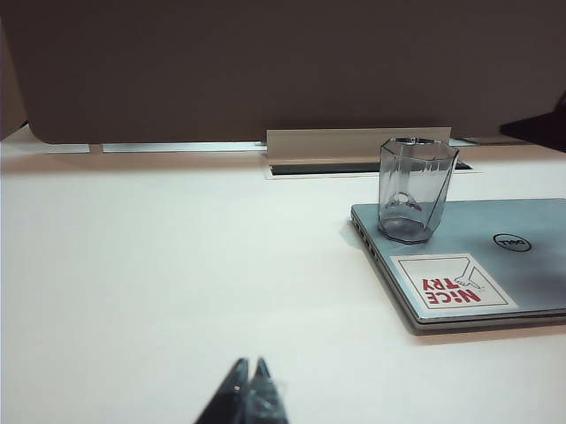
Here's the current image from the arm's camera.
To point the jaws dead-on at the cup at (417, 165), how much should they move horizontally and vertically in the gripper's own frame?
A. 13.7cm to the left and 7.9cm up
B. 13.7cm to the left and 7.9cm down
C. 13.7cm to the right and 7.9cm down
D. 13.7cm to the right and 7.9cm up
C.
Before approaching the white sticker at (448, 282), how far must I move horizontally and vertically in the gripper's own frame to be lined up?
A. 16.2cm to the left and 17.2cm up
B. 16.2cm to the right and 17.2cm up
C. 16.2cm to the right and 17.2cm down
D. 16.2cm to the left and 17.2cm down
C.
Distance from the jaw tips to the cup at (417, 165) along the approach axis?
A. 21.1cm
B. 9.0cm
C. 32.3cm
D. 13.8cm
C.
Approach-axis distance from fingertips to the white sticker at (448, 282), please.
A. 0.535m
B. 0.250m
B.
